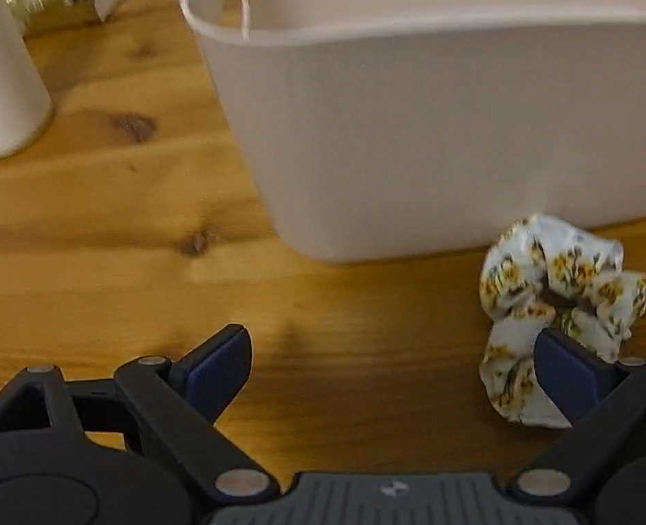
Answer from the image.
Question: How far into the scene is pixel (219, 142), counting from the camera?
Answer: 27.5 cm

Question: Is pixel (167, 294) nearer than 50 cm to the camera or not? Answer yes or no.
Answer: yes

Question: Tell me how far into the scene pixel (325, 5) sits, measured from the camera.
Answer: 29.3 cm

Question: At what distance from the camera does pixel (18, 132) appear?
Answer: 29.5 cm

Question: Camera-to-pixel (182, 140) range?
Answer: 28.0 cm

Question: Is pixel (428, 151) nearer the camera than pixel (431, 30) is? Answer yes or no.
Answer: no

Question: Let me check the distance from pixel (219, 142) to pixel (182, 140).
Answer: 2.4 cm

